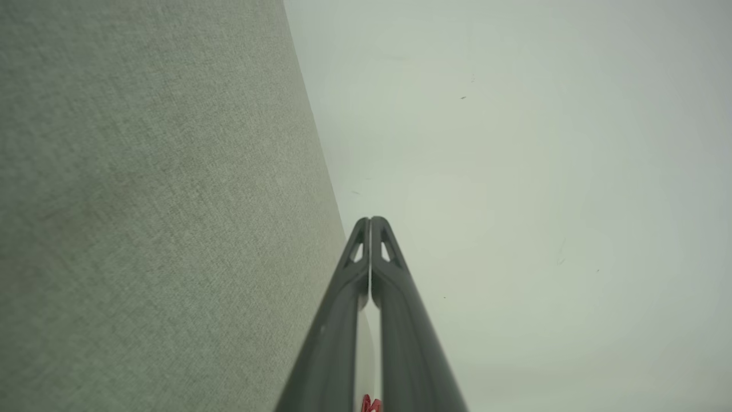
Question: Based on this photo, what's the distance between the surface at column 258, row 249 and the surface at column 158, row 362?
Answer: About 113 millimeters.

Question: Based on this photo, what's the distance between the surface at column 98, row 56 and the surface at column 88, row 182?
Answer: About 62 millimeters.

Question: Based on this photo, what's the distance between the surface at column 152, row 168 and the surface at column 120, row 251?
Answer: About 47 millimeters.

Question: What's the range from the camera to the surface at column 158, row 362?
Answer: Depth: 144 millimeters.

Question: Need depth of the surface at column 233, row 367 from the camera.
Answer: It's roughly 201 millimeters from the lens.

Question: What depth does the camera see the surface at column 98, row 56 at?
Answer: Depth: 123 millimeters.

Question: Do you think the surface at column 120, row 251 or the surface at column 258, row 249 is closer to the camera?
Answer: The surface at column 120, row 251, it seems.

Question: Distance from camera to the surface at column 152, row 168 minus distance to the surface at column 88, row 182: what is it?
Answer: Roughly 30 millimeters farther from the camera.

